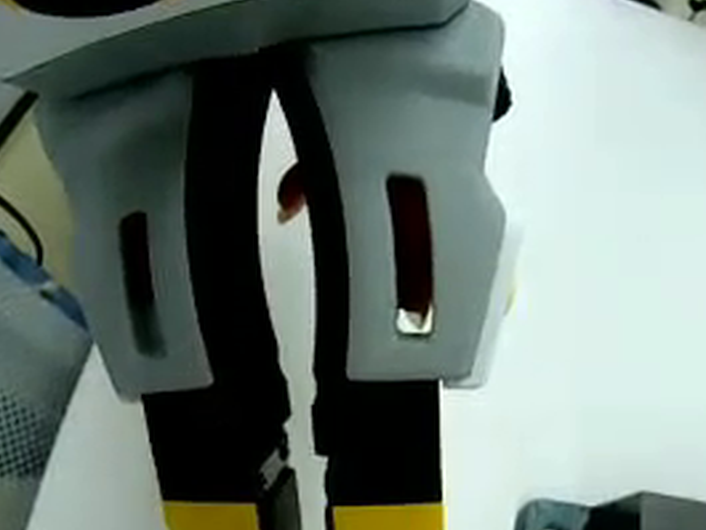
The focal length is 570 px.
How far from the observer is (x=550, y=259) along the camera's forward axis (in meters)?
0.26

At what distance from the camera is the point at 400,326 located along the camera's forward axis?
0.09 metres

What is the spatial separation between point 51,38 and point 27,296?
0.17m

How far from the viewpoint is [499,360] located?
0.749ft

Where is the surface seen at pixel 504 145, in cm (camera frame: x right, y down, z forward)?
(8.6, -7.1, 31.3)

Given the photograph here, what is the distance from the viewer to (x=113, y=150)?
96 millimetres

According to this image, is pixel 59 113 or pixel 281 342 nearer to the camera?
pixel 59 113

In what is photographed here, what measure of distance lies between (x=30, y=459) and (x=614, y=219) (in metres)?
0.32

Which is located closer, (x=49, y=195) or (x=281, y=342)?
(x=281, y=342)

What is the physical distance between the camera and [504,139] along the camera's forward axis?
0.32 metres

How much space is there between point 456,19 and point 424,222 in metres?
0.04

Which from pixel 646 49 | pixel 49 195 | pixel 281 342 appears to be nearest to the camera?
pixel 281 342

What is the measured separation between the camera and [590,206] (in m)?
0.29

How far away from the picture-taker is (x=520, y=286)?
25.2 centimetres

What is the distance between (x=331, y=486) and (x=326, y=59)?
0.07m

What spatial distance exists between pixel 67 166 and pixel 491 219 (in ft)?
0.25

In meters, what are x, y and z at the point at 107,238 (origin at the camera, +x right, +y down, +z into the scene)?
(-0.045, -0.006, 0.098)

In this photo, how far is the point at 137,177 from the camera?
0.314ft

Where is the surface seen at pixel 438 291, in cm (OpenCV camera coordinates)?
(1.3, 0.4, 8.9)

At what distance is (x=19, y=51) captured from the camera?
0.225ft

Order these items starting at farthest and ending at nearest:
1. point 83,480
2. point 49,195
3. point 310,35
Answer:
point 49,195 → point 83,480 → point 310,35

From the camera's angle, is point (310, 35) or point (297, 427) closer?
point (310, 35)
